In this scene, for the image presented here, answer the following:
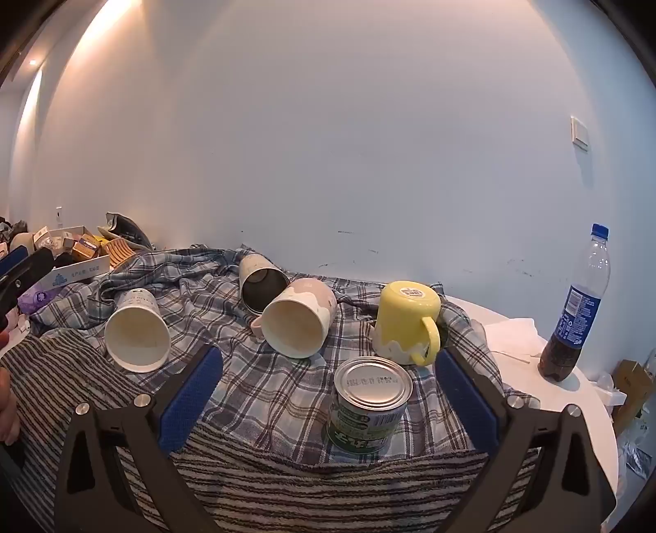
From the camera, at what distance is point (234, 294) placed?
45.4 centimetres

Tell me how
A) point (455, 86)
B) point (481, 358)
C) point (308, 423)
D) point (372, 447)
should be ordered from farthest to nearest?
point (455, 86) → point (481, 358) → point (308, 423) → point (372, 447)

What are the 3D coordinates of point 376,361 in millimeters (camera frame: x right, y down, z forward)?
(45, 78, 212)

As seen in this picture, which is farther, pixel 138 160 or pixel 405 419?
pixel 138 160

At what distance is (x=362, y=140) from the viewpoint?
0.508 metres

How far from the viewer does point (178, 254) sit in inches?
20.57

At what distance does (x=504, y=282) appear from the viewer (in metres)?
0.562

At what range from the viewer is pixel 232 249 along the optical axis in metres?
0.630

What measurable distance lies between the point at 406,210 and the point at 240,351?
455mm

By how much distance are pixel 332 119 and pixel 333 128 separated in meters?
0.024

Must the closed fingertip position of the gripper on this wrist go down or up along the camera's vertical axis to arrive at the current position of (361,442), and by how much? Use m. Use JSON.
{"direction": "down", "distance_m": 0.103}

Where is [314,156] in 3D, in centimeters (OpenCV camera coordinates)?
(-2.7, -27.0, 53.3)

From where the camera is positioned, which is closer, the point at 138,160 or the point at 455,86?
the point at 455,86

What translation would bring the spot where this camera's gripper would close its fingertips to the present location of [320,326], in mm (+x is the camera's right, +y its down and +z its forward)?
(-9, 24, 161)

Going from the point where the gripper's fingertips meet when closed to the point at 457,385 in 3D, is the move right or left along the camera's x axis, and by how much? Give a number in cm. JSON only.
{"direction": "right", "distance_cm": 4.9}

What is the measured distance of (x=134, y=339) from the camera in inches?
9.78

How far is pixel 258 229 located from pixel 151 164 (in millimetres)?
429

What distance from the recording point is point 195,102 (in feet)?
1.667

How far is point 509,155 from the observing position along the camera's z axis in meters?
0.457

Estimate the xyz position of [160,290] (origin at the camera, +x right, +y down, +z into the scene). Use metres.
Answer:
(-0.340, 0.032, 0.434)

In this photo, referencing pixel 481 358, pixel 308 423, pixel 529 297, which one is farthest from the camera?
pixel 529 297

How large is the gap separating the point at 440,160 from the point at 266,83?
1.516 feet

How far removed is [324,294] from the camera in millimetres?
332

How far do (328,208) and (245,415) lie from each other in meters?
0.468

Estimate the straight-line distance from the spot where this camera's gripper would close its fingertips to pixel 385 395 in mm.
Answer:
84

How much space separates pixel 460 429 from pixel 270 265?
356 mm
